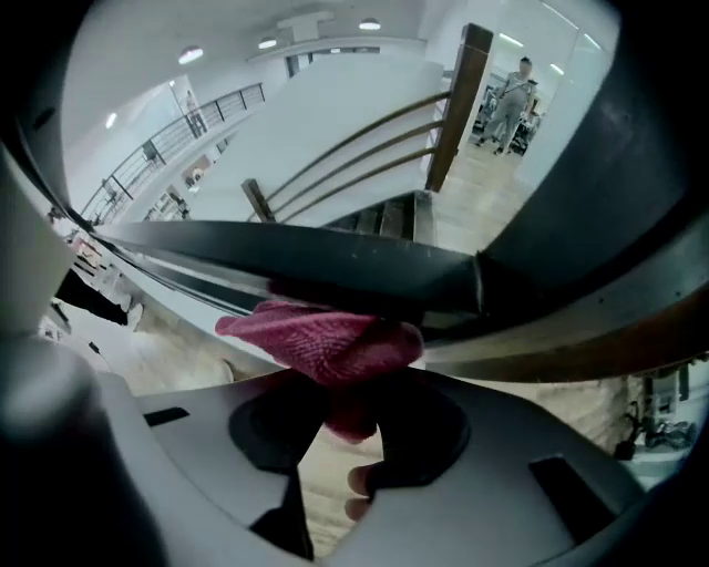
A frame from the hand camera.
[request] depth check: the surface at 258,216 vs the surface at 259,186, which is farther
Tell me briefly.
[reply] The surface at 258,216, I'd say.
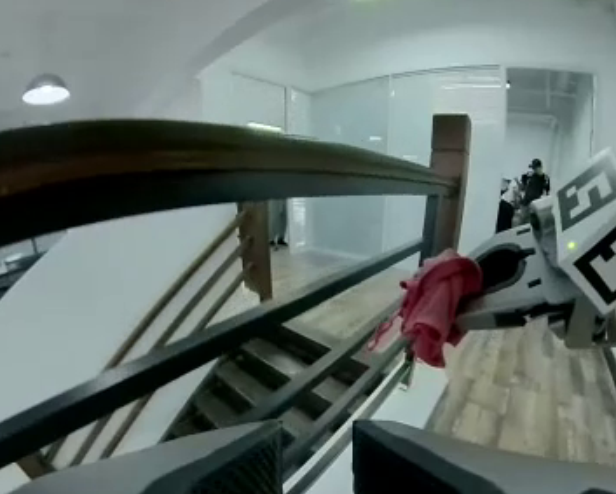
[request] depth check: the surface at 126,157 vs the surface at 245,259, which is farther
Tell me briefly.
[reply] The surface at 245,259, I'd say.
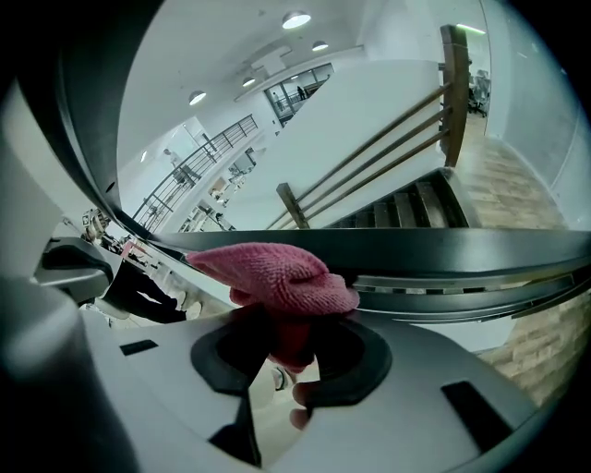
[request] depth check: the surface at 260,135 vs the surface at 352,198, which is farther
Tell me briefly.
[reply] The surface at 260,135, I'd say.
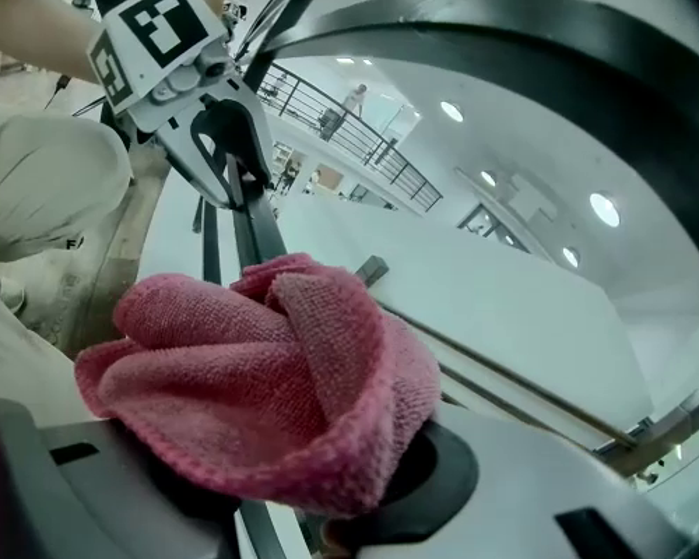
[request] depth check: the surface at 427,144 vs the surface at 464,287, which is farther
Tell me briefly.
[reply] The surface at 427,144, I'd say.
